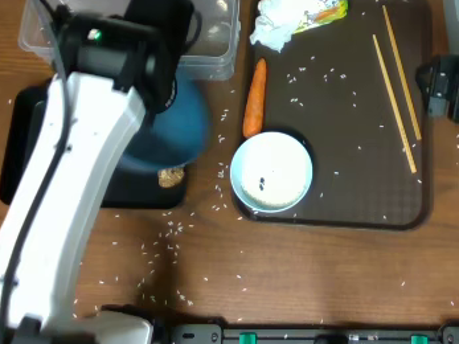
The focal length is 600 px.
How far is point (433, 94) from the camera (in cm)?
61.7
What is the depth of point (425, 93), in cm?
65.8
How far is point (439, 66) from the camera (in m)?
0.609
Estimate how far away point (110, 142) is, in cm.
45.8
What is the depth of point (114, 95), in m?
0.457
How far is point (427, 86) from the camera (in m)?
0.664
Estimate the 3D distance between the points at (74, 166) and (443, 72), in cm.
36.5
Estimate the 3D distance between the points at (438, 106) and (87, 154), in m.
0.356
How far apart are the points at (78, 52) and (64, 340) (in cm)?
21.1
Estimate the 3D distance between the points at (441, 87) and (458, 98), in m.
0.023
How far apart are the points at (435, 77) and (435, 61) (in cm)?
1.6
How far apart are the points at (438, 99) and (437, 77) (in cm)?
2.7
